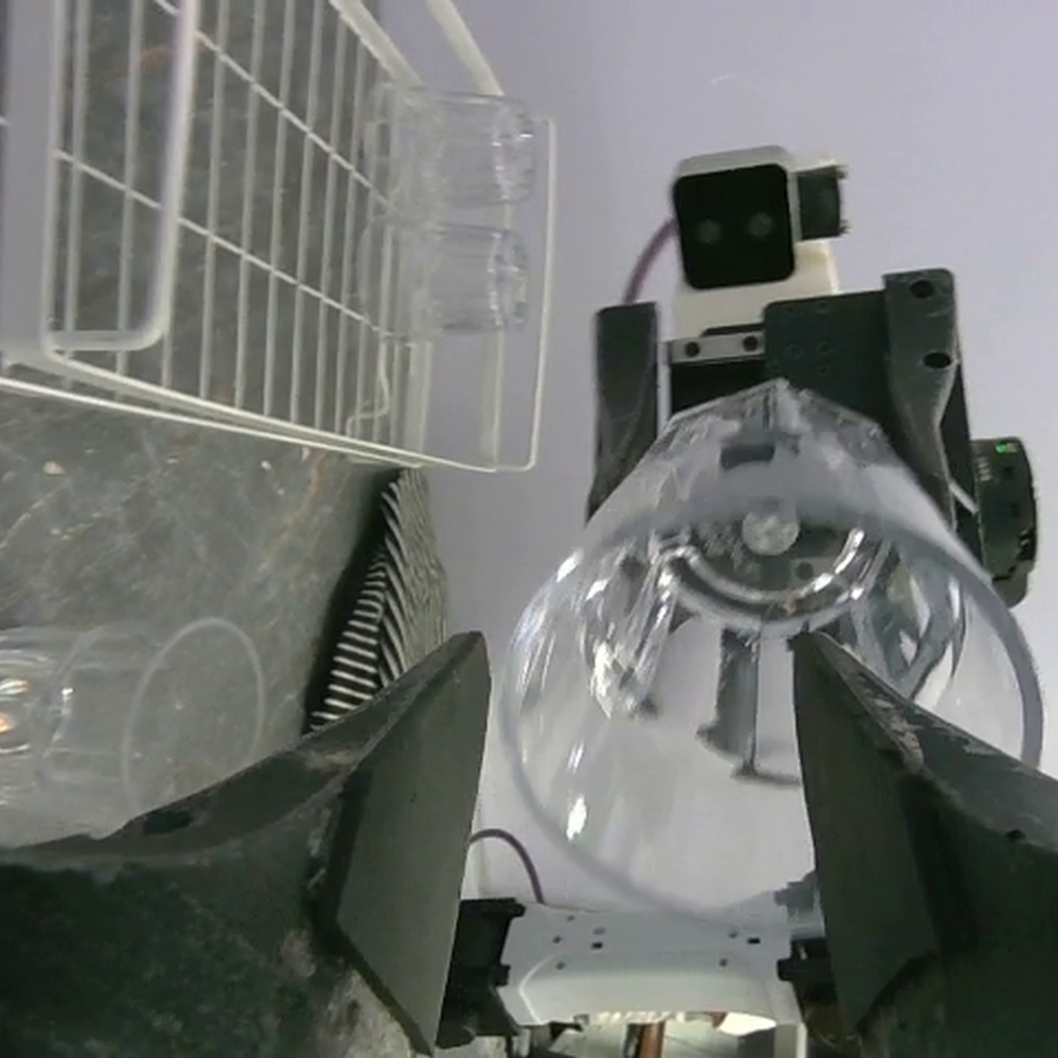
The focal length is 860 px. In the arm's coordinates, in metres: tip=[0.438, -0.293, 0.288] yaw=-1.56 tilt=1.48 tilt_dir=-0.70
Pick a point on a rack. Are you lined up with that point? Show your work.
Rack: pixel (168, 219)
Going straight down, the gripper lands: left of the image
Error right in the image ≈ 0.054 m
Error up in the image ≈ 0.098 m
Image right, in the arm's axes = (cos(yaw), sin(yaw)) = (cos(-1.56), sin(-1.56)) = (0.011, -1.000)
Image up, in the arm's axes = (-sin(yaw), cos(yaw)) = (1.000, 0.011)
Move = error right × image right + error up × image up = 0.054 × (0.011, -1.000) + 0.098 × (1.000, 0.011) = (0.099, -0.053) m
Target = tip + move = (0.438, -0.293) + (0.099, -0.053) = (0.537, -0.346) m
Distance to move = √(0.099² + (-0.053)²) = 0.112 m
Lined up (within 0.02 m)? 0.112 ≥ 0.02, so no
